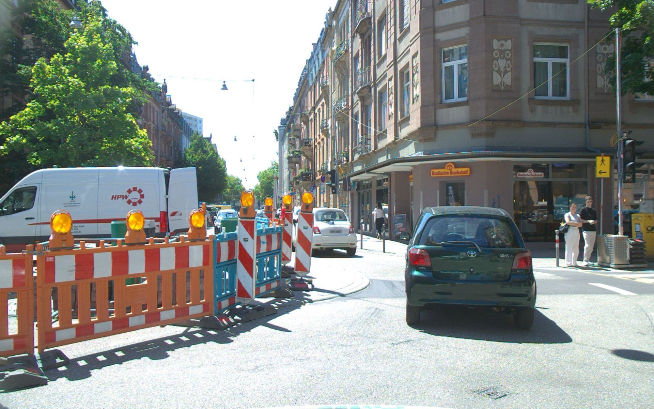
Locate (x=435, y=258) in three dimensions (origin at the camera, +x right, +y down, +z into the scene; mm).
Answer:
(1280, 680, 6831)

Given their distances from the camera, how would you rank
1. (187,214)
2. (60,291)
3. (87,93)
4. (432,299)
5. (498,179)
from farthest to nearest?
(87,93) > (498,179) > (187,214) > (60,291) > (432,299)

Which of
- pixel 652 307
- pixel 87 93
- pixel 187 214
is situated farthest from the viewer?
pixel 87 93

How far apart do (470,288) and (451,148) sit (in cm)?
1454

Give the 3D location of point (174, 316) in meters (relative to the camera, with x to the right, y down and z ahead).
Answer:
(-1.88, 1.31, 6.56)

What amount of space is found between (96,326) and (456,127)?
54.3 ft

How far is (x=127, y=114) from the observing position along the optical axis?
30.3 meters

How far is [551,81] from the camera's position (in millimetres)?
20361

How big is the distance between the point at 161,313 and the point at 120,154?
20.9 m

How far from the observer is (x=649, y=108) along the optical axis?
797 inches

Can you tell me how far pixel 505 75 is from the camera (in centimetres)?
1950

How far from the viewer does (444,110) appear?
20.7 meters

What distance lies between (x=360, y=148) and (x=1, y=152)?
20.4 metres

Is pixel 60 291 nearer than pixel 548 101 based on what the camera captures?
Yes

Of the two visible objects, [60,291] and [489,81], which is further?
[489,81]

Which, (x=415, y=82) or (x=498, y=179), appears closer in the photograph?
(x=498, y=179)

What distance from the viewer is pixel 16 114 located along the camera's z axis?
1209 inches

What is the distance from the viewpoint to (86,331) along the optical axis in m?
5.77

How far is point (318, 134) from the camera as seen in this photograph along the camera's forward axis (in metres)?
60.5

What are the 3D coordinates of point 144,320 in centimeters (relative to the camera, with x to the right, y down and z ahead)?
(-215, 130, 629)

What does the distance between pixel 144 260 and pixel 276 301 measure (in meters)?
2.73

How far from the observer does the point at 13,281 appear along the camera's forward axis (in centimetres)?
530

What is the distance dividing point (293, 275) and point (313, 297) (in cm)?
225
